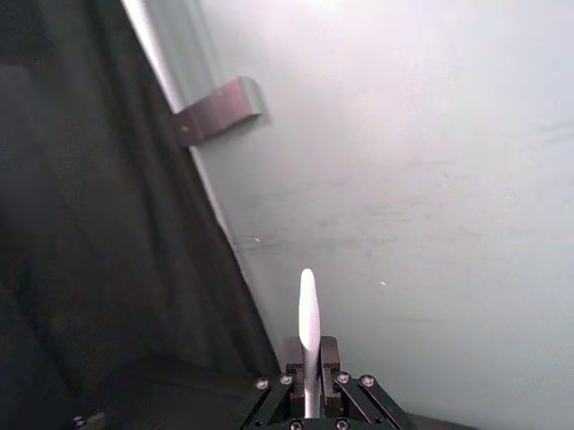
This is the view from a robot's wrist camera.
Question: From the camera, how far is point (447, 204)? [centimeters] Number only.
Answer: 64.7

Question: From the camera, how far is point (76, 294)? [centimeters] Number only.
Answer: 84.4

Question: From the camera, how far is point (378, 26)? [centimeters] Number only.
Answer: 61.0

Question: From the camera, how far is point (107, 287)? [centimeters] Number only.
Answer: 88.6

